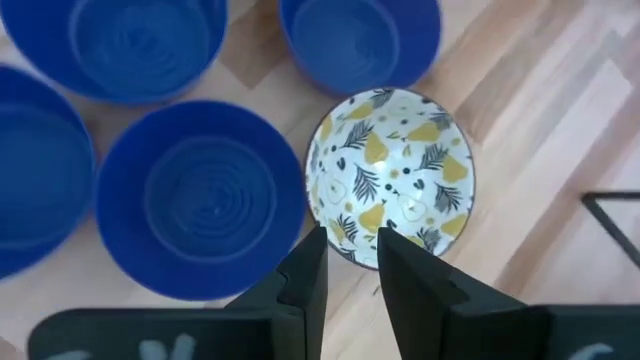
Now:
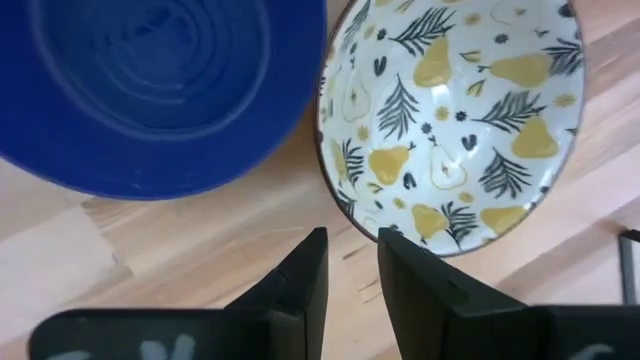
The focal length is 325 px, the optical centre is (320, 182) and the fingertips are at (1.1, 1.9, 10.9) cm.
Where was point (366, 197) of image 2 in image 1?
[364, 246]
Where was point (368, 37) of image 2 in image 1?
[326, 153]
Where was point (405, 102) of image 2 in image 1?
[367, 177]
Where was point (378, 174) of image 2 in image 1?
[368, 228]
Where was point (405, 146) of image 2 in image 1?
[379, 203]
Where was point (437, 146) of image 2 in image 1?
[400, 195]
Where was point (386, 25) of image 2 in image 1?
[334, 142]
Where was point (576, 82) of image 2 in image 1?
[455, 130]
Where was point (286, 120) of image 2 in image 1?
[294, 227]
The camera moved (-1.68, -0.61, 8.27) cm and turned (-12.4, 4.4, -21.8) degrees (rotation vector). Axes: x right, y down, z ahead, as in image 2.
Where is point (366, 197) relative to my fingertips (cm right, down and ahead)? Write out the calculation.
Same point in image 1: (364, 246)
Lens distortion: small
With the camera's turn undone = (364, 246) rotated by (12.4, -4.4, 21.8) degrees = (326, 183)
Shift in x = 326 - 366 = -40 px
Pixels from centre = 326 - 320 = 6 px
Depth = (focal length * move right - pixels from centre * move ahead) / shift = (325 * (-1.68) - 6 * 8.27) / (-40) = (-546 - 49.62) / (-40) = -595.62 / (-40) = 14.9 cm
Right of the camera = (x - centre x) * depth / focal length = (366 - 320) * 14.9 / 325 = 2.1 cm
Down from the camera = (y - centre y) * depth / focal length = (197 - 182) * 14.9 / 325 = 0.7 cm
From the fingertips = (right, down, depth) - fingertips = (2.1, 0.7, 14.9) - (1.1, 1.9, 10.9) = (1.0, -1.2, 4.0) cm
Between the fingers? no
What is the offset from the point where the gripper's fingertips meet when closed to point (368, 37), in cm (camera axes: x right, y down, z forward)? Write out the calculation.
Same point in image 1: (326, 153)
Lens distortion: small
With the camera's turn undone = (326, 153) rotated by (12.4, -4.4, 21.8) degrees = (326, 81)
Shift in y = 81 - 37 = 44 px
Pixels from centre = 81 - 182 = -101 px
Depth = (focal length * move down - pixels from centre * move ahead) / shift = (325 * (-0.61) - (-101) * 8.27) / 44 = (-198.25 - (-835.27)) / 44 = 637.02 / 44 = 14.5 cm
Right of the camera = (x - centre x) * depth / focal length = (368 - 320) * 14.5 / 325 = 2.1 cm
Down from the camera = (y - centre y) * depth / focal length = (37 - 182) * 14.5 / 325 = -6.5 cm
From the fingertips = (right, down, depth) - fingertips = (2.1, -6.5, 14.5) - (1.1, 1.9, 10.9) = (1.0, -8.4, 3.6) cm
Between the fingers? no
